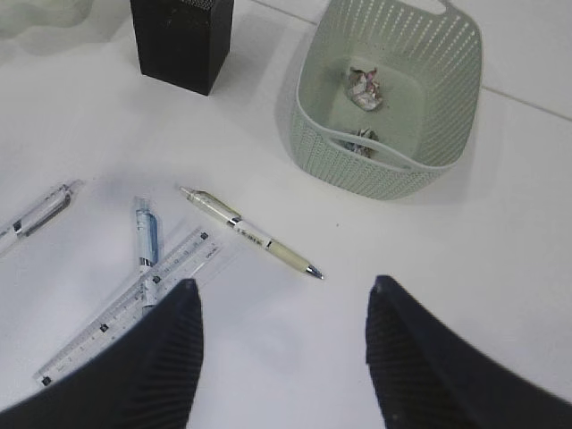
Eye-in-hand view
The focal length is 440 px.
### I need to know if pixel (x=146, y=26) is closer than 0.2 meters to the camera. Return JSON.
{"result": false}

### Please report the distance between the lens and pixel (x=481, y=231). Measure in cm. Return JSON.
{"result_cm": 43.1}

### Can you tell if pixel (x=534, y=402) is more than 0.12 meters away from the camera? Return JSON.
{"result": false}

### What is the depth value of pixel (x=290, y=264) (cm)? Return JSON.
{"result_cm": 37.7}

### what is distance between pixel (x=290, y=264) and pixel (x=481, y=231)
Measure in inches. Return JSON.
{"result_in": 7.7}

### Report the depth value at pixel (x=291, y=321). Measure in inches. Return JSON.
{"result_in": 14.2}

